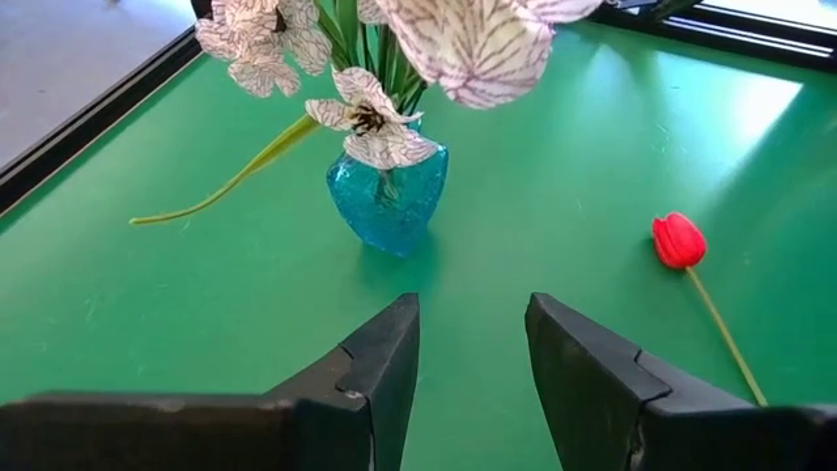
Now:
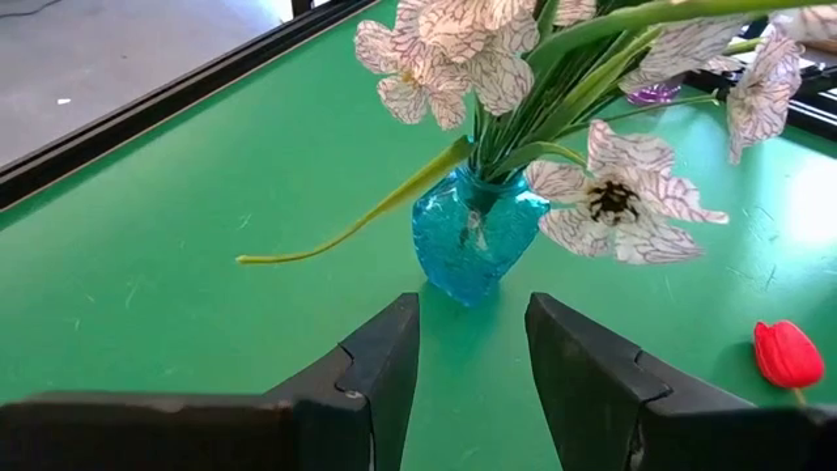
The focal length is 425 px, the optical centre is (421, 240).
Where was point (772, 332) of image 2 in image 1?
[665, 225]
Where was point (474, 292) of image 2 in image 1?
[403, 242]
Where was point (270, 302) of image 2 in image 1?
[223, 290]
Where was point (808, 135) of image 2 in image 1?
[694, 47]
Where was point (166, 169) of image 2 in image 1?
[101, 190]
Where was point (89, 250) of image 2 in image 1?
[41, 279]
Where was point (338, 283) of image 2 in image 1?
[283, 261]
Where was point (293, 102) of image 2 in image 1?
[212, 104]
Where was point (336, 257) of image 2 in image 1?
[278, 238]
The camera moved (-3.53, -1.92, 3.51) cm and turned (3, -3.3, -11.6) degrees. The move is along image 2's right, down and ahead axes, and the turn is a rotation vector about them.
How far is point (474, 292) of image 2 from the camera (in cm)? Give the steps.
Same point in image 1: (403, 242)
Lens distortion: small
Corrected for the turn = (403, 242) rotated by (-3, 3.3, 11.6) degrees = (425, 263)
Disparity in x = 425 - 474 = -49 px
Pixels from centre = 425 - 421 = 4 px
Depth = (focal length * move right - pixels from centre * move ahead) / disparity = (425 * (-3.53) - 4 * 3.51) / (-49) = (-1500.25 - 14.04) / (-49) = -1514.29 / (-49) = 30.9 cm
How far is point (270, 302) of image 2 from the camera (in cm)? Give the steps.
Same point in image 1: (223, 290)
Lens distortion: small
Corrected for the turn = (223, 290) rotated by (-3, 3.3, 11.6) degrees = (243, 273)
Disparity in y = 273 - 302 = -29 px
Pixels from centre = 273 - 240 = 33 px
Depth = (focal length * move down - pixels from centre * move ahead) / disparity = (425 * (-1.92) - 33 * 3.51) / (-29) = (-816 - 115.83) / (-29) = -931.83 / (-29) = 32.1 cm
